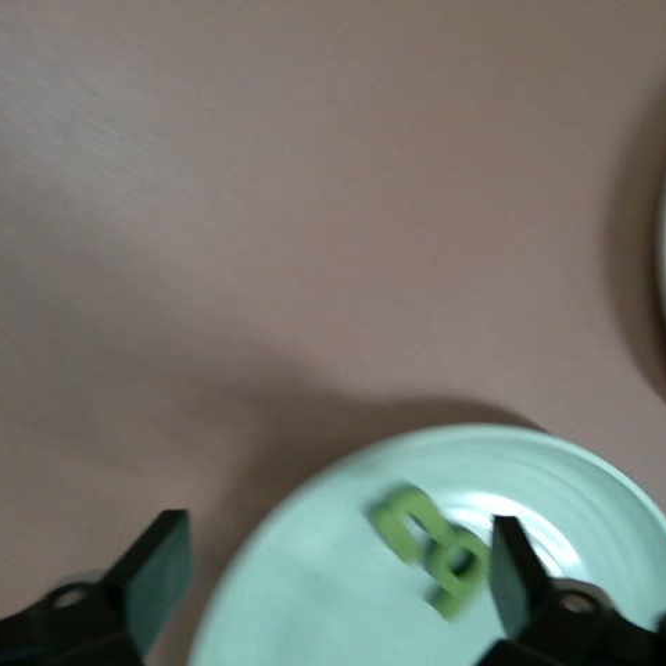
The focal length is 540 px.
### Should the jaws be shifted right to match up with the green plate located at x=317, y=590?
Options: Yes | No
No

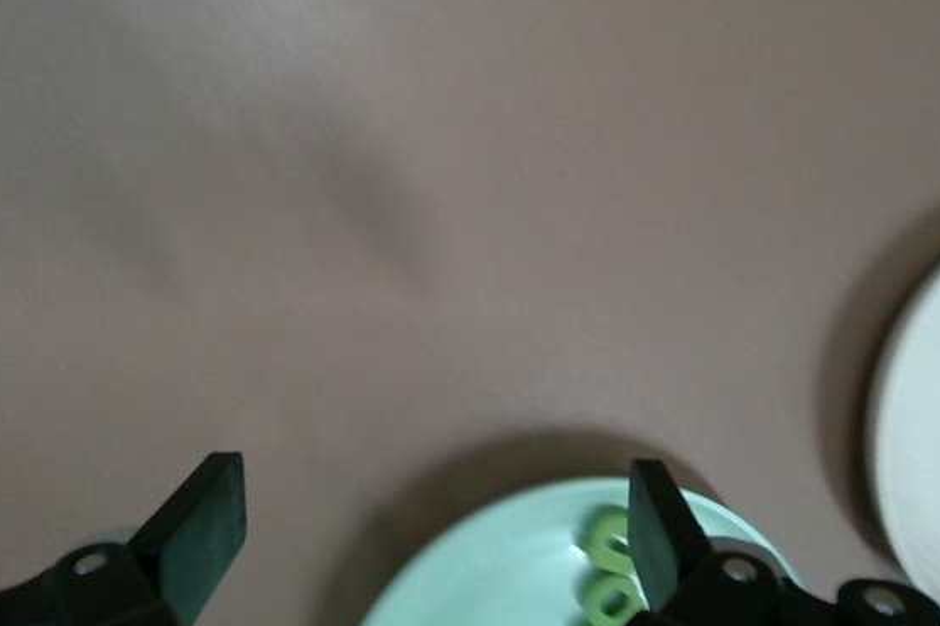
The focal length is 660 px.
### Should the jaws be shifted right to match up with the green plate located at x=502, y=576?
Options: No | Yes
Yes

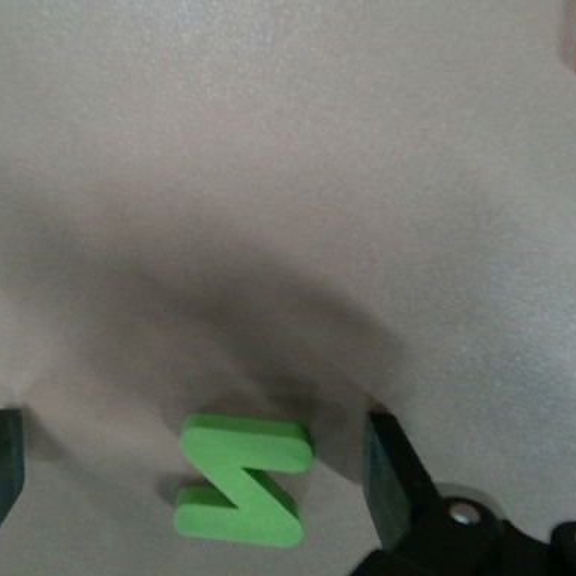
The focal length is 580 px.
### Should the jaws be shifted right to match up with the green Z-shaped letter?
Options: Yes | No
Yes

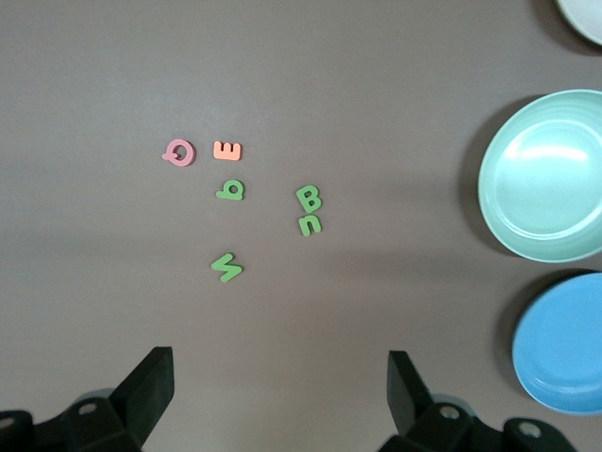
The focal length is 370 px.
### Should the jaws be shifted right to match up with the green plate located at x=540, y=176?
Options: No | Yes
Yes

